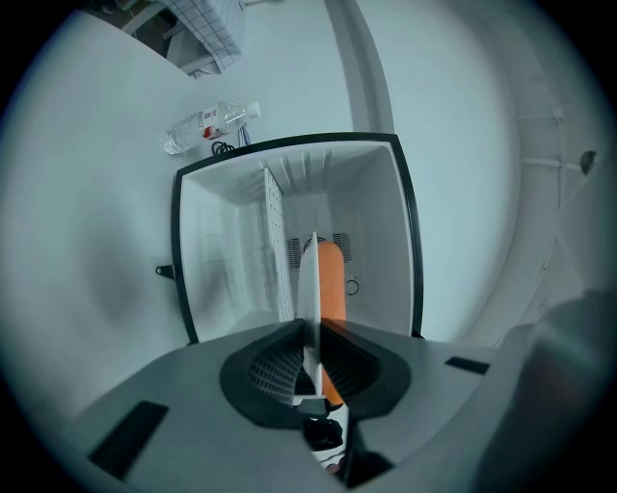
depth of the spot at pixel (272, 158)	241 mm
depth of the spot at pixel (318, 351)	94 mm
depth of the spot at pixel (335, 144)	219 mm
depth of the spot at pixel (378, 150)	227 mm
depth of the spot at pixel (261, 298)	425 mm
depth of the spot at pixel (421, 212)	580 mm
